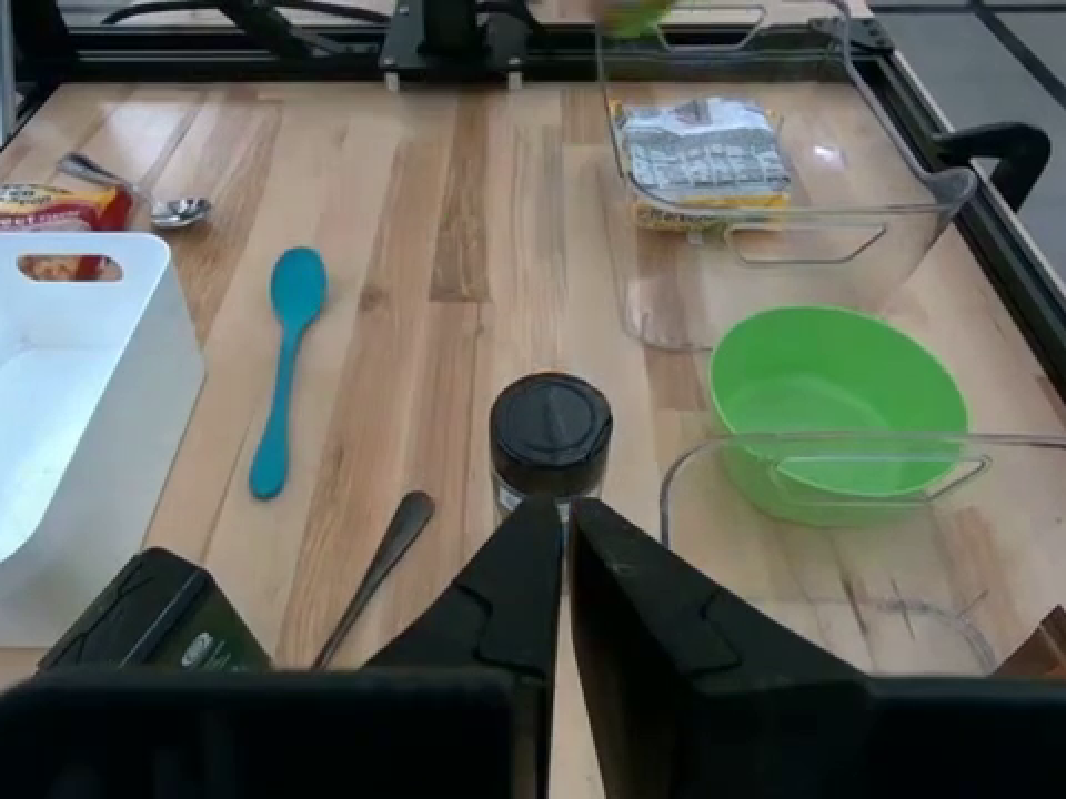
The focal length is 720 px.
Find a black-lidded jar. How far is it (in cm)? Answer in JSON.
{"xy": [549, 420], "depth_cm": 25.7}
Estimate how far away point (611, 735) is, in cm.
7.9
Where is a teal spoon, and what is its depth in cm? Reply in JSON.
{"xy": [298, 278], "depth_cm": 45.4}
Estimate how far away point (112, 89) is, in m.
0.648
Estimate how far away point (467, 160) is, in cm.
56.0
